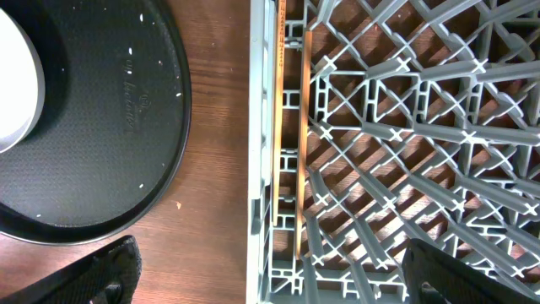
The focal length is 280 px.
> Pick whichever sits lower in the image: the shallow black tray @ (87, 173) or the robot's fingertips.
The robot's fingertips
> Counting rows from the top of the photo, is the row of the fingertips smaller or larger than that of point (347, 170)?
Larger
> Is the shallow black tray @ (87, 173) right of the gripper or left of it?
Left
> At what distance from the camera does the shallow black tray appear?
33.4 centimetres
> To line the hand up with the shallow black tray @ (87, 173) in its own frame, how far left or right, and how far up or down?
Left by 22.3 centimetres, down by 9.2 centimetres
